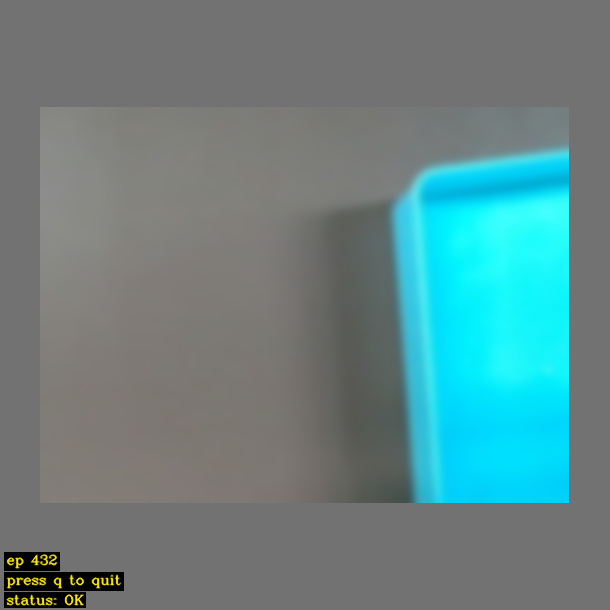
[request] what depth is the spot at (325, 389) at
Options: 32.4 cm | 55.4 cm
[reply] 55.4 cm
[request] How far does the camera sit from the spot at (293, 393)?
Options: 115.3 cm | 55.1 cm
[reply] 55.1 cm
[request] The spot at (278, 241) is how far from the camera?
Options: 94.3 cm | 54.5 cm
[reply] 54.5 cm
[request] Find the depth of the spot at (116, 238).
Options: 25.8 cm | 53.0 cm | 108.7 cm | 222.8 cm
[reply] 53.0 cm
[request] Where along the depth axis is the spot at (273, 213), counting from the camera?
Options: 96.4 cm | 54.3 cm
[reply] 54.3 cm
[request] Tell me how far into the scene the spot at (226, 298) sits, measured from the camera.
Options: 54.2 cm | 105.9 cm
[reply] 54.2 cm
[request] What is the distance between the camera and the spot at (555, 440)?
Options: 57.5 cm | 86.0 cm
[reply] 57.5 cm
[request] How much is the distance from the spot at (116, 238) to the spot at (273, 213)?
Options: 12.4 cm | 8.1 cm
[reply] 12.4 cm
